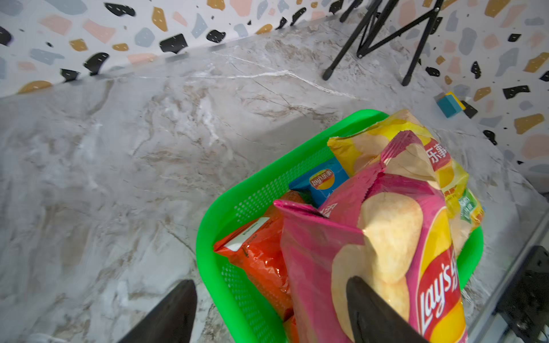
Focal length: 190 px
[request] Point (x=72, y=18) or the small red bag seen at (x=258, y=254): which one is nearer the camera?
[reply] small red bag seen at (x=258, y=254)
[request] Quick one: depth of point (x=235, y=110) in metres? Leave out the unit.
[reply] 0.395
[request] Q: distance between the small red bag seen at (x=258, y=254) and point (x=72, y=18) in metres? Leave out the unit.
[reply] 0.437
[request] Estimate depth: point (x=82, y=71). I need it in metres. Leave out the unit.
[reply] 0.355
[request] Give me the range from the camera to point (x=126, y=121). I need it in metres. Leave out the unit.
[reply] 0.343
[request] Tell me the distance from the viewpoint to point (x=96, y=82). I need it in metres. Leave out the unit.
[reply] 0.362
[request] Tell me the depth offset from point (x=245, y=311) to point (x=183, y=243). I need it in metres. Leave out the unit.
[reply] 0.083
